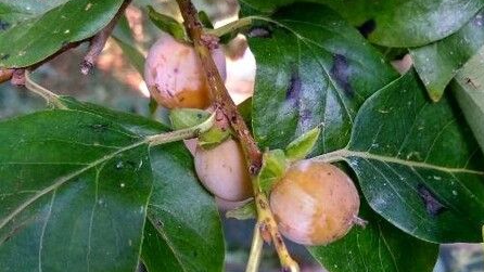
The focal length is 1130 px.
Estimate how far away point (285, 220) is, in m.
0.24
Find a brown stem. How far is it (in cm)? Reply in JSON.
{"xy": [208, 64], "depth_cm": 25.5}
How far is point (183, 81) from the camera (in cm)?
25.9
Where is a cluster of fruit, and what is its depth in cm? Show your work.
Location: (227, 168)
Endpoints: (147, 60), (340, 237)
Span in the image = √((340 − 147)² + (237 − 60)²) = 262 px
Real span ≈ 5.7 cm
Distance = focal length × real span ÷ span in the image = 1130 × 5.7 ÷ 262 = 24.6 cm
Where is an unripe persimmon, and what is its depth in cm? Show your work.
Location: (315, 203)
Endpoints: (269, 199), (358, 206)
Span in the image = √((358 − 269)² + (206 − 199)²) = 89 px
Real span ≈ 1.9 cm
Distance = focal length × real span ÷ span in the image = 1130 × 1.9 ÷ 89 = 24.1 cm
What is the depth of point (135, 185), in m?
0.24
